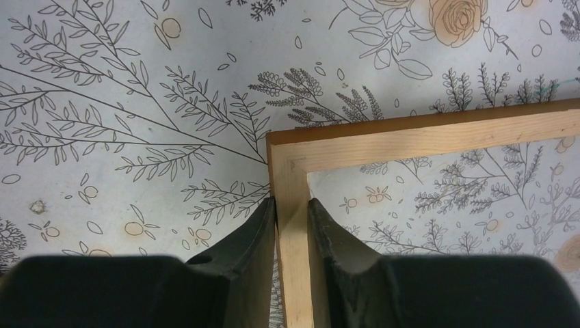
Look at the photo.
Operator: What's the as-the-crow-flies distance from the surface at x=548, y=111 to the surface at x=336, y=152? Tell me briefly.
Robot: Between the surface at x=548, y=111 and the surface at x=336, y=152, the distance is 11.6 cm.
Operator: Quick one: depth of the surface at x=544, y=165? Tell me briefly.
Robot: In this image, the depth of the surface at x=544, y=165 is roughly 18.8 cm.
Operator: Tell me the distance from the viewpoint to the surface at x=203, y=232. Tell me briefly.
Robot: The surface at x=203, y=232 sits 15.6 cm from the camera.
